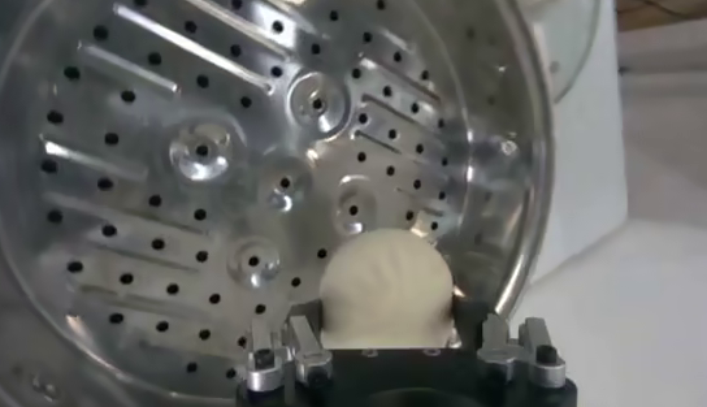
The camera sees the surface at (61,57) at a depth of 202 mm.
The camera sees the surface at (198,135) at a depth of 236 mm.
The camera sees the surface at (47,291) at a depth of 215 mm.
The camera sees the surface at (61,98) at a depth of 206 mm.
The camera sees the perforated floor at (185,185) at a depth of 238 mm.
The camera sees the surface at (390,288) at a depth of 233 mm.
